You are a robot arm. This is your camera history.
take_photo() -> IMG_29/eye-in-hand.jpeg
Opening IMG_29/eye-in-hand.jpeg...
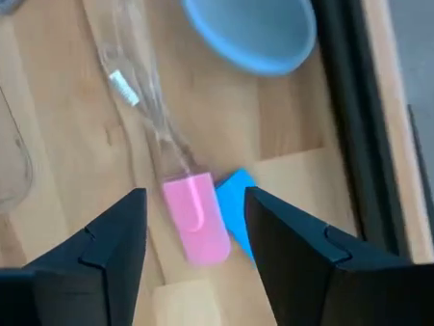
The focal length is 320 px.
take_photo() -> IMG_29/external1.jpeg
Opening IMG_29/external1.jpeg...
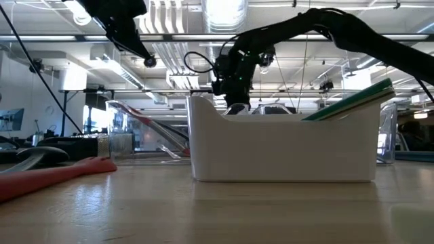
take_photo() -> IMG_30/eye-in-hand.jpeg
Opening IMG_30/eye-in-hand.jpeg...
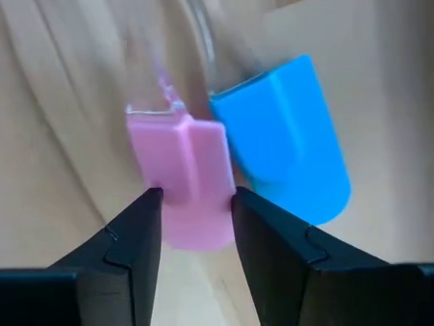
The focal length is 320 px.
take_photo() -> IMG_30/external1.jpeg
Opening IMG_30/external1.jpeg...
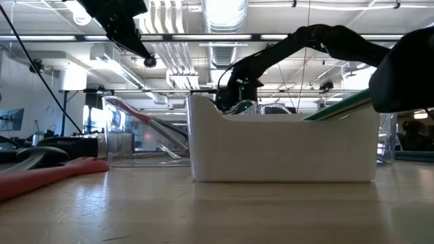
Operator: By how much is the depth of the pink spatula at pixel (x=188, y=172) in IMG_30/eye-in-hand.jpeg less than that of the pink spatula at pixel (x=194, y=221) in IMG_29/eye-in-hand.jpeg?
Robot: 4 inches
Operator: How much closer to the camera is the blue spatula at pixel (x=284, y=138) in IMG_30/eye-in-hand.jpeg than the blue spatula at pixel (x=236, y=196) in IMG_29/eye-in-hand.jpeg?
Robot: 4 inches
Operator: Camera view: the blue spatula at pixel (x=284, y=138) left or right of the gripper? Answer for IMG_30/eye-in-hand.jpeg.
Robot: right
